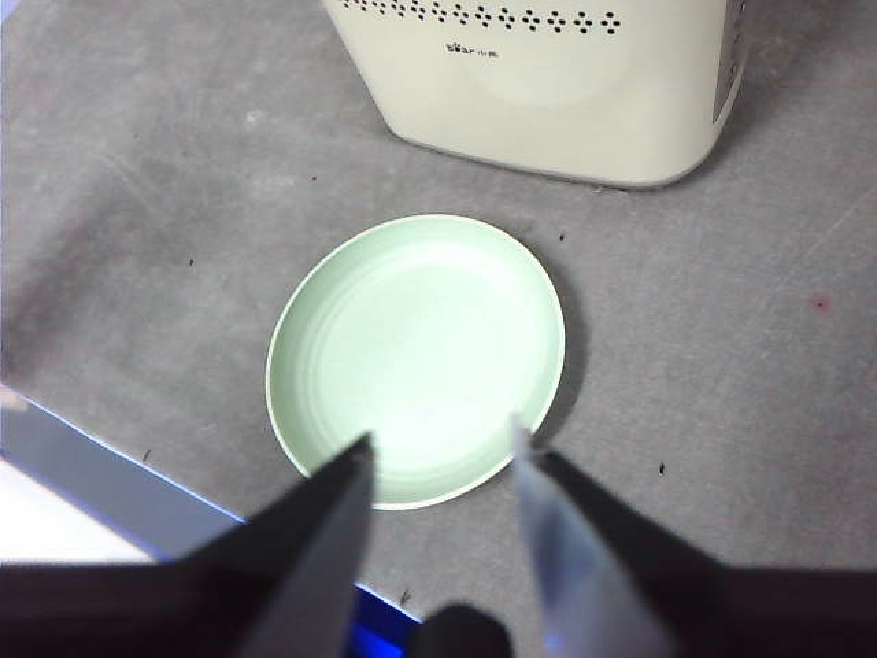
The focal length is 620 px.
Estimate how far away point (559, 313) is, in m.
0.37
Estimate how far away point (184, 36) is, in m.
0.63
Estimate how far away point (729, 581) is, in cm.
5.8
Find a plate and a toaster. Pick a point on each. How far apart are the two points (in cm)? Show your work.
Plate: pixel (418, 339), depth ≈ 40.9 cm
Toaster: pixel (610, 92), depth ≈ 32.8 cm
Difference in the image plane ≈ 16.9 cm
Depth difference = 40.9 − 32.8 = 8.1 cm
Distance = √(difference in the image plane² + depth difference²) = √(16.9² + 8.1²) = 18.7 cm
